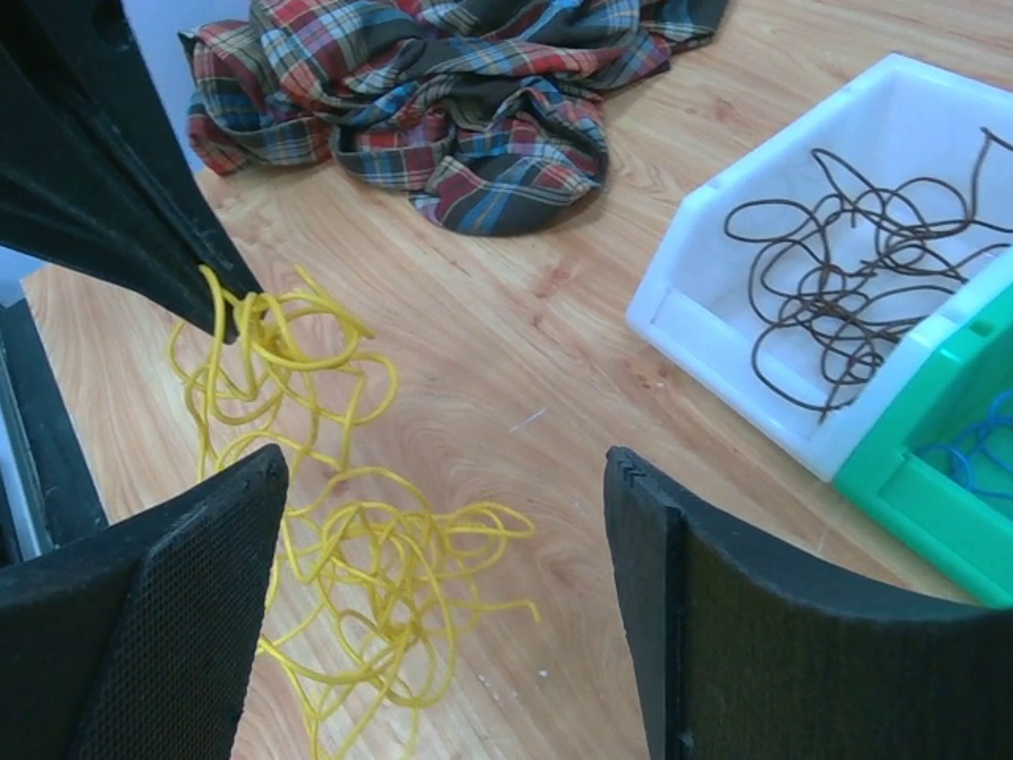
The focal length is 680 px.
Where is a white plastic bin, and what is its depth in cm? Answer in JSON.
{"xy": [906, 117], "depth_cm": 33.4}
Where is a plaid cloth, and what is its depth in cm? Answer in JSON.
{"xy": [439, 91], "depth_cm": 44.0}
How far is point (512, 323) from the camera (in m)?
0.392
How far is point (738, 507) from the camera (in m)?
0.300
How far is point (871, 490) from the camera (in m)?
0.256
